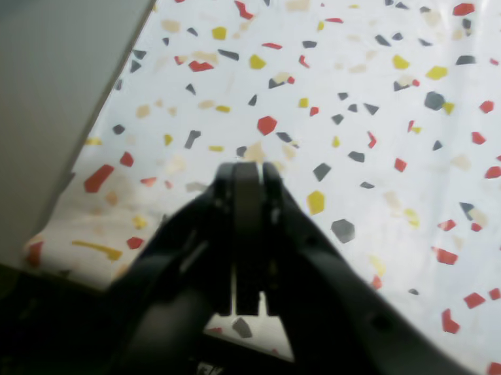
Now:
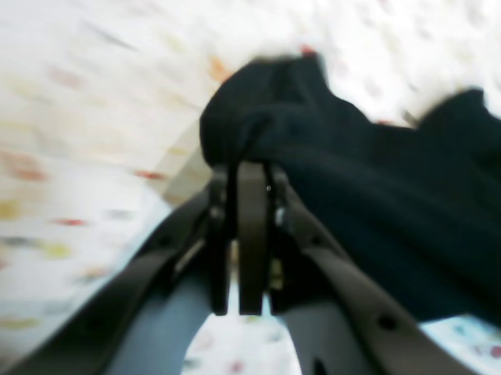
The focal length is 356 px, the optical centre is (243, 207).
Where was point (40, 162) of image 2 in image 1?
[249, 13]
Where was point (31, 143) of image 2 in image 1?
[244, 1]
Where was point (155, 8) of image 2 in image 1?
out of view
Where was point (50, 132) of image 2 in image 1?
out of view
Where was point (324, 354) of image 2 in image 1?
on the gripper
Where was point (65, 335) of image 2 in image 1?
on the gripper
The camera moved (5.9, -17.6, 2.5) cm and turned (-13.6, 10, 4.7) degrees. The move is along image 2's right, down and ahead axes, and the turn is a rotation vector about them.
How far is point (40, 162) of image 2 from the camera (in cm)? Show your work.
Match in image 1: (249, 13)
Lens distortion: small
Without the rotation = (249, 13) rotated by (13.6, -10, -4.7) degrees = (158, -118)
Shift in y = -118 - 162 = -280 px
Pixels from centre = -118 - 207 = -325 px
Depth = (focal length × move down - pixels from centre × move ahead) / shift = (356 × (-17.6) - (-325) × 2.5) / (-280) = (-6265.6 - (-812.5)) / (-280) = -5453.1 / (-280) = 19.5 cm
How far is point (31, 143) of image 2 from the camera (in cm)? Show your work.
Match in image 1: (244, 1)
Lens distortion: small
Without the rotation = (244, 1) rotated by (13.6, -10, -4.7) degrees = (150, -136)
Shift in y = -136 - 143 = -279 px
Pixels from centre = -136 - 207 = -343 px
Depth = (focal length × move down - pixels from centre × move ahead) / shift = (356 × (-17.6) - (-343) × 2.5) / (-279) = (-6265.6 - (-857.5)) / (-279) = -5408.1 / (-279) = 19.4 cm
